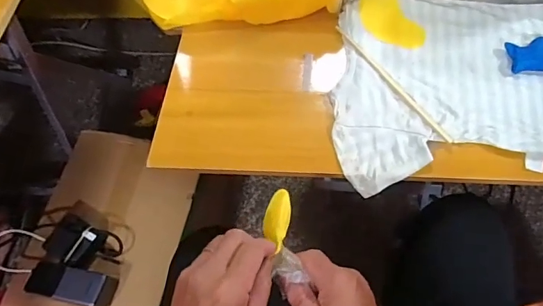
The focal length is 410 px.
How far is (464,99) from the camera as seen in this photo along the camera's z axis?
1.561 feet

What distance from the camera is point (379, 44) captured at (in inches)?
21.08

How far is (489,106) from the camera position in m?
0.468

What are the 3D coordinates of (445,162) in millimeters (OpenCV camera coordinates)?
(210, 11, 465)

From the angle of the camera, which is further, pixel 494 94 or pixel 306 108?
pixel 306 108

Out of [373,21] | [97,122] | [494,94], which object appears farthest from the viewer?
[97,122]

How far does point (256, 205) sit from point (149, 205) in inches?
10.02

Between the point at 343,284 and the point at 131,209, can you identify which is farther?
the point at 131,209

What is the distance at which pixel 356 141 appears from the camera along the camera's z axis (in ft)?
1.583

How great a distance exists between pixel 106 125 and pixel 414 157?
41.97 inches

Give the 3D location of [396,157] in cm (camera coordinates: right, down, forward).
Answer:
(14.8, 0.5, 46.3)

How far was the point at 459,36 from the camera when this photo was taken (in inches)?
20.52

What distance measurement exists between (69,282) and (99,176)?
8.76 inches

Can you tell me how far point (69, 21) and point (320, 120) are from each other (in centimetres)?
110.2

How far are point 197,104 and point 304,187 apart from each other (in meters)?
0.510

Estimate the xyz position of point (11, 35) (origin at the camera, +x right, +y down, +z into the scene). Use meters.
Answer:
(-0.462, -0.217, 0.822)

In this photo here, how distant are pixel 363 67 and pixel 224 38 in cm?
20.3

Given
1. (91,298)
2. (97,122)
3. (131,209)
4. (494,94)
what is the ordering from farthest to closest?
(97,122)
(131,209)
(91,298)
(494,94)

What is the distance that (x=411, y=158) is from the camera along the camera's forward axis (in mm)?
457

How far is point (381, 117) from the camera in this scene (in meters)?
0.488

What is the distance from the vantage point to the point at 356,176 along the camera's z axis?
1.547ft

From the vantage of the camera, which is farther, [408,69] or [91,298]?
[91,298]

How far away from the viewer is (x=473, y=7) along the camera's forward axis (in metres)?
0.542
